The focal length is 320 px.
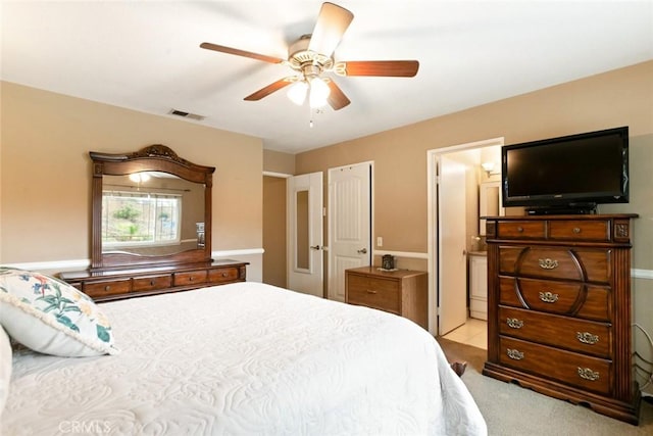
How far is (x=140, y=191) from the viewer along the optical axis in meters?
3.33

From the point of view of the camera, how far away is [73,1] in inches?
66.7

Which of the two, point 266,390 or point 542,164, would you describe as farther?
point 542,164

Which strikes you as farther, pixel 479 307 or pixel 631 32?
pixel 479 307

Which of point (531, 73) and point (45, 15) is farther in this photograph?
point (531, 73)

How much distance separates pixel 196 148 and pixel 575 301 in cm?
391

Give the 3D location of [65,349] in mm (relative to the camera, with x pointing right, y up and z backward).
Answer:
(-916, -463, -1114)

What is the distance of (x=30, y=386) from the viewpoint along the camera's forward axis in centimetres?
94

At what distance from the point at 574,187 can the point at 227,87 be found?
2890 millimetres

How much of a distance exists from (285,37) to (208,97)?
51.2 inches

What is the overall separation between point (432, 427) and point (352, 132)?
11.0ft

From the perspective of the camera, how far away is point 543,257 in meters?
2.38

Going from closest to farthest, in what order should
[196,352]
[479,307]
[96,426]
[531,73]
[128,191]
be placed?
[96,426], [196,352], [531,73], [128,191], [479,307]

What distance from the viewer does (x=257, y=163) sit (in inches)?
170

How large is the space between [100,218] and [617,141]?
431 cm

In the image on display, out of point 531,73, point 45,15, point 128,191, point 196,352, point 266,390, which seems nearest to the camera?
point 266,390

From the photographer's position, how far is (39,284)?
118 centimetres

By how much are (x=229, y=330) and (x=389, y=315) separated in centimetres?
82

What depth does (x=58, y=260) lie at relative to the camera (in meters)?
2.88

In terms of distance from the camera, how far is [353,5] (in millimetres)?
1698

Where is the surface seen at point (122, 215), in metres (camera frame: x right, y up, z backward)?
(-2.07, 0.02, -3.22)

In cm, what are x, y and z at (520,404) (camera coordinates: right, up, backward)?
(138, -133, -225)

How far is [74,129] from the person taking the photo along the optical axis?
9.76ft
